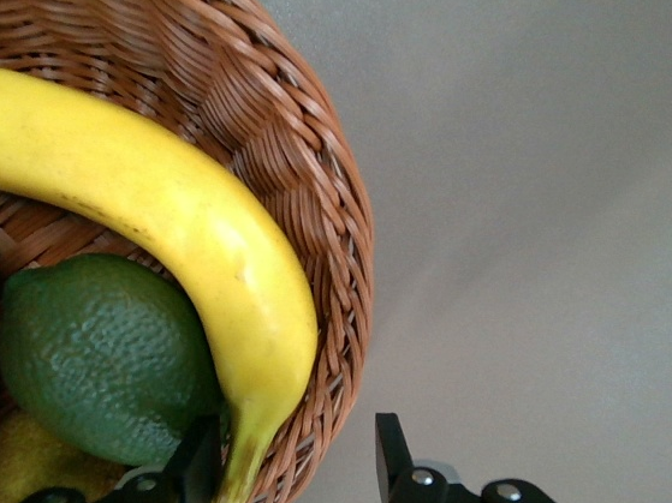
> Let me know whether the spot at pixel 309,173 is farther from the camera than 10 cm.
yes
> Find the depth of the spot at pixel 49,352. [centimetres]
12 cm
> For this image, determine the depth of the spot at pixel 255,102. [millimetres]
146 mm
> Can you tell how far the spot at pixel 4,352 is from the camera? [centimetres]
13 cm
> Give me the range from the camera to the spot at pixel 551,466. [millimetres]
268 mm
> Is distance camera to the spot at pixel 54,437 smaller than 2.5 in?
no
